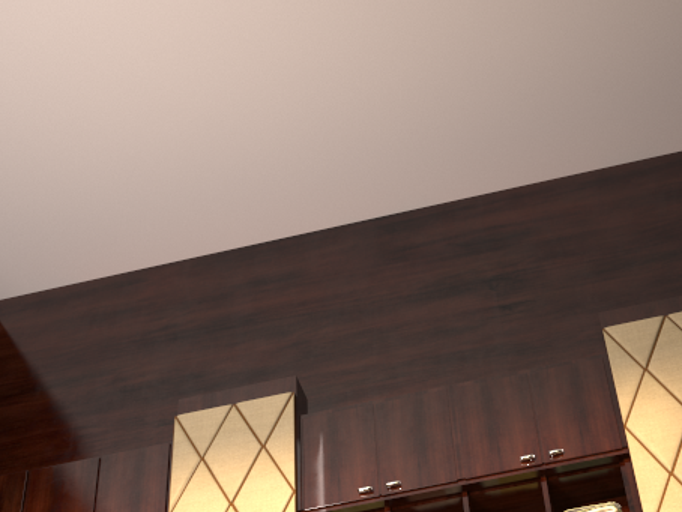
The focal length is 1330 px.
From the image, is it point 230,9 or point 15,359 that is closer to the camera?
point 230,9

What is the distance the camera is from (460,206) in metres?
7.53

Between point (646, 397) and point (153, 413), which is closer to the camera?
point (646, 397)

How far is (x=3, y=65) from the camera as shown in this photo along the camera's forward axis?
22.6 ft

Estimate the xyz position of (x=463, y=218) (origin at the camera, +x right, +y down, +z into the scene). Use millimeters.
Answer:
(686, -209, 7462)

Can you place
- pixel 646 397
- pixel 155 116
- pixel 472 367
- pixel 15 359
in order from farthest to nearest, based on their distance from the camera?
pixel 15 359, pixel 155 116, pixel 472 367, pixel 646 397

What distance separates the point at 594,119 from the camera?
23.6ft

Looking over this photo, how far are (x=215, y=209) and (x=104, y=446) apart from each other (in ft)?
4.88

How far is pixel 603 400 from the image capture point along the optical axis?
5.92 m

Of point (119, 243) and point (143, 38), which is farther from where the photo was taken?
point (119, 243)

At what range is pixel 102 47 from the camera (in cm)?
682

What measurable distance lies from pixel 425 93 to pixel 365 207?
2.78 feet

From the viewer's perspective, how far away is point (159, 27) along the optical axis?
6.75 metres

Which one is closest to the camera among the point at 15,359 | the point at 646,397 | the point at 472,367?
the point at 646,397

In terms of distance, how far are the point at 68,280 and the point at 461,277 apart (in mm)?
2370

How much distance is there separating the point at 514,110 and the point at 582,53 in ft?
1.58

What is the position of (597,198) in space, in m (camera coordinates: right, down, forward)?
(1.41, -0.31, 7.28)

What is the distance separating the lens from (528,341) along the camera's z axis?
670cm

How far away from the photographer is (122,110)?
7095 millimetres

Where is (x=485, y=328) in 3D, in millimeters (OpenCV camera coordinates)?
(748, 371, 6840)

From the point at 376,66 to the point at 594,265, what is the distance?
1527mm

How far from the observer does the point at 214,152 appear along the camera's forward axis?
7300mm

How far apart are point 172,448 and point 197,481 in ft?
1.07
